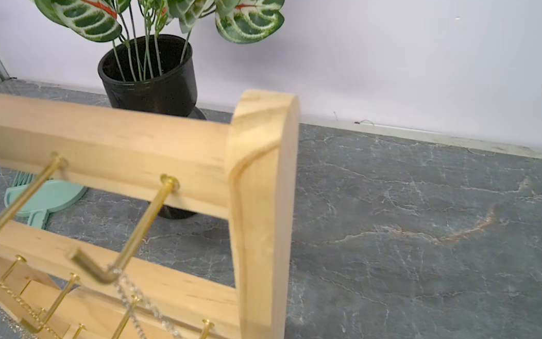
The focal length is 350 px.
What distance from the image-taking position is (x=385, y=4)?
1.464 feet

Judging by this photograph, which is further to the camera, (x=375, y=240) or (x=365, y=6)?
(x=365, y=6)

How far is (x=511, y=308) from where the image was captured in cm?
35.3

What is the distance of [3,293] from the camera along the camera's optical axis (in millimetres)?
226

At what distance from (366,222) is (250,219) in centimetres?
35.3

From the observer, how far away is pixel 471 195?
17.56 inches

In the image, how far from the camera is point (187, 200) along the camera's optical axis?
0.316 feet

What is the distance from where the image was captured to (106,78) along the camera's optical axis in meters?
0.296

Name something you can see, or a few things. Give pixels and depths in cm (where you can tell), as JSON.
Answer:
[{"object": "necklace", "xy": [163, 322]}, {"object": "jewelry display stand", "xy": [261, 207], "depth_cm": 8.3}]

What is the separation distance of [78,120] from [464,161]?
488 mm

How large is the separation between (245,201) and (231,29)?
9.94 inches

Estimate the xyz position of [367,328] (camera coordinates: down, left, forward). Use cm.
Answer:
(13.8, -8.6, 33.4)

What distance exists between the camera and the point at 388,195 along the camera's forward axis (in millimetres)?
446

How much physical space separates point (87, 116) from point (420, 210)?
1.324ft

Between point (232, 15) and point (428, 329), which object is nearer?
point (232, 15)

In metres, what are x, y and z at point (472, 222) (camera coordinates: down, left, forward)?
(0.055, -0.215, 0.420)

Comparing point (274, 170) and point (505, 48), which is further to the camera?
point (505, 48)

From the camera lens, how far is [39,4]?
0.803 feet
